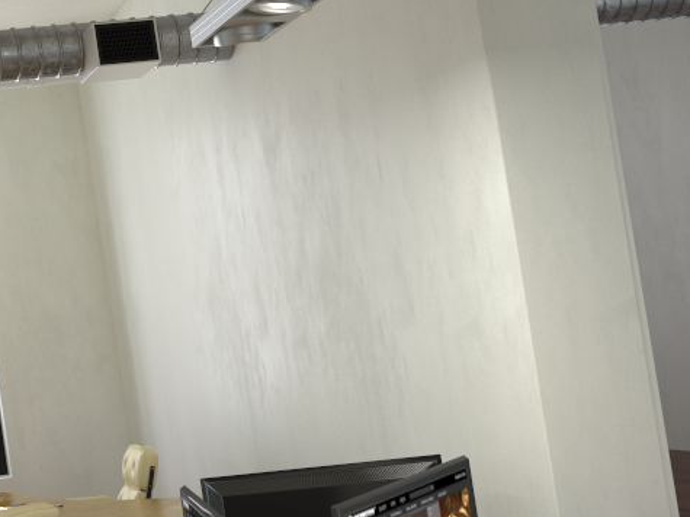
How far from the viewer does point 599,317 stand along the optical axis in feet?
19.1

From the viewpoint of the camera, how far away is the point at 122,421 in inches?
468

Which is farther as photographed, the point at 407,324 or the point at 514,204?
the point at 407,324

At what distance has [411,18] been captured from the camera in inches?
246

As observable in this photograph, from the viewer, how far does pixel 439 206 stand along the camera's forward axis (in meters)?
6.22

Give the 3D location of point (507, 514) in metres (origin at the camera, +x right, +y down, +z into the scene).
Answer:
(0.72, 1.16, 6.02)

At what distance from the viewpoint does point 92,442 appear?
38.6ft

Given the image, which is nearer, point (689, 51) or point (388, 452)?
point (388, 452)

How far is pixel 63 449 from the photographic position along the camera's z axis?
11.6 metres

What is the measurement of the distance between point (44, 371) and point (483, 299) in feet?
21.8

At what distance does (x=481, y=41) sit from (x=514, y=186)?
0.64 m

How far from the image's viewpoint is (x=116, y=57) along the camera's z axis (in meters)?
7.74

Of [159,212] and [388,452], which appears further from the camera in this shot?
[159,212]

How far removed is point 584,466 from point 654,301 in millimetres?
7004

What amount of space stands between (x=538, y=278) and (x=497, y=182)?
1.46 ft

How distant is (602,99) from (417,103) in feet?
2.77

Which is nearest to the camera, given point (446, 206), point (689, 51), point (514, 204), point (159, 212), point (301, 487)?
point (301, 487)

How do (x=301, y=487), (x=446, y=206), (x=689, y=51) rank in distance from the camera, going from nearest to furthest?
(x=301, y=487) < (x=446, y=206) < (x=689, y=51)

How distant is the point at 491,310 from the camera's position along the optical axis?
19.4ft

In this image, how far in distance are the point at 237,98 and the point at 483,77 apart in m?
2.91

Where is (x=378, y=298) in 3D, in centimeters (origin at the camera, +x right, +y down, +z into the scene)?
(16, 21, 691)

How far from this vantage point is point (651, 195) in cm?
1234

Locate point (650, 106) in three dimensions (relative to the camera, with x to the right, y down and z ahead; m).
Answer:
(2.65, -1.34, 12.21)
